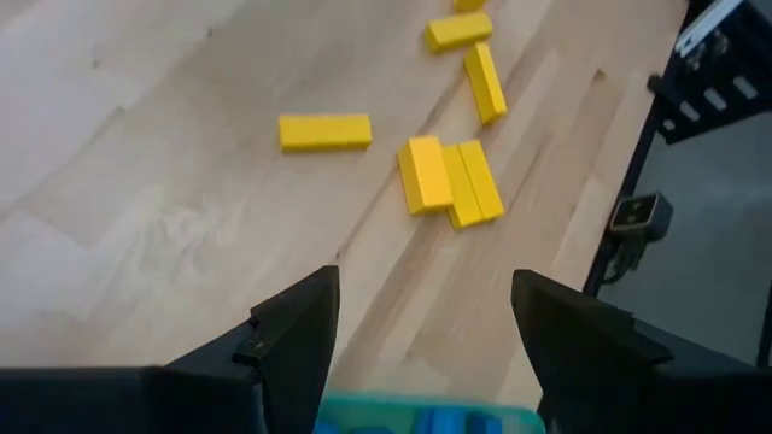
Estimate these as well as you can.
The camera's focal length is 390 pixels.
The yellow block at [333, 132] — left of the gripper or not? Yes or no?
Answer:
yes
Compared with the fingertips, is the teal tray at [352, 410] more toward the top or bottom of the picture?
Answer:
bottom
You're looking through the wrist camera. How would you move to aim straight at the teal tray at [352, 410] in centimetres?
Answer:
3.8 left, 17.8 down
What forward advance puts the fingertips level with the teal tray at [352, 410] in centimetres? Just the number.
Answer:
12.9
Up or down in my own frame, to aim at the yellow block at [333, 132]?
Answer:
up
